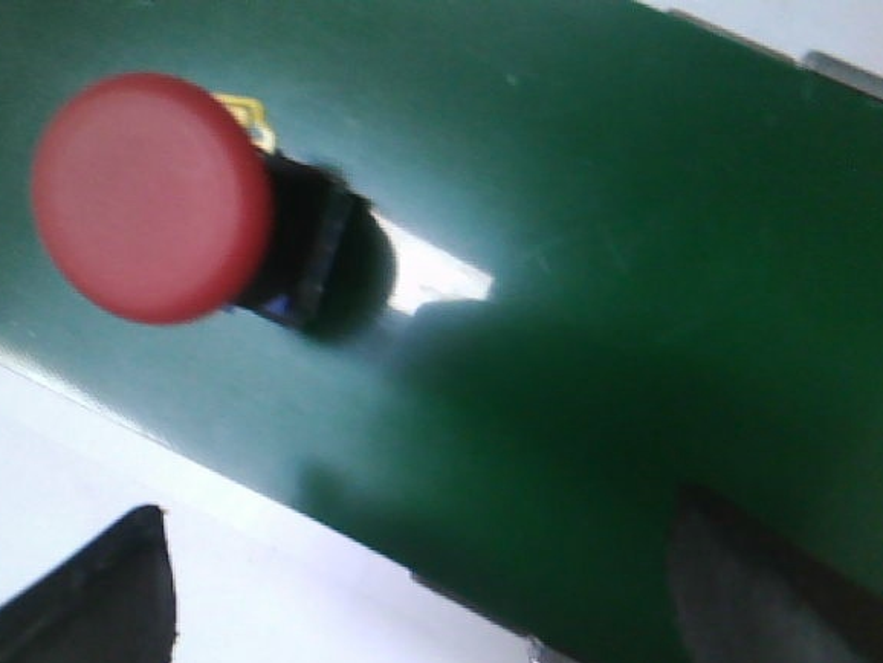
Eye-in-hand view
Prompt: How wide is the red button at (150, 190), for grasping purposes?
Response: 3.6 centimetres

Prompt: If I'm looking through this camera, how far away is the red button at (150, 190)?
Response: 11.5 centimetres

